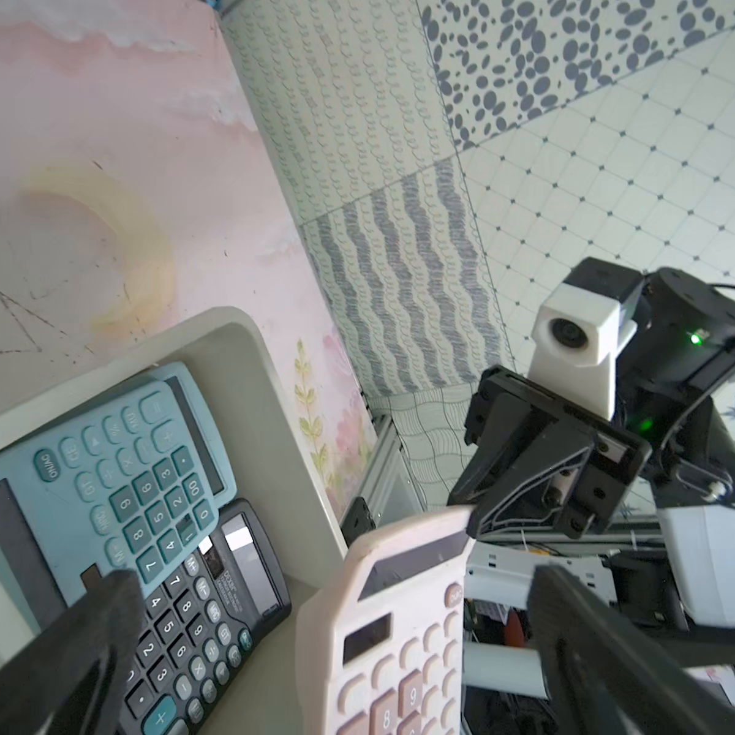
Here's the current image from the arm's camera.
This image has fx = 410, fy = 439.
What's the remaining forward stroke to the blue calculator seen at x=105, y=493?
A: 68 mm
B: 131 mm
B
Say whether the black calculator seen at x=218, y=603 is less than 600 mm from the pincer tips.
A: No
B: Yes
B
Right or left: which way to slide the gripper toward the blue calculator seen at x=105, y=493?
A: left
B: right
A
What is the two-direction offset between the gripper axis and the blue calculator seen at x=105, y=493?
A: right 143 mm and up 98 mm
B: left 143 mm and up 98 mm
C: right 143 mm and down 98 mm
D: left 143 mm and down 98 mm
D
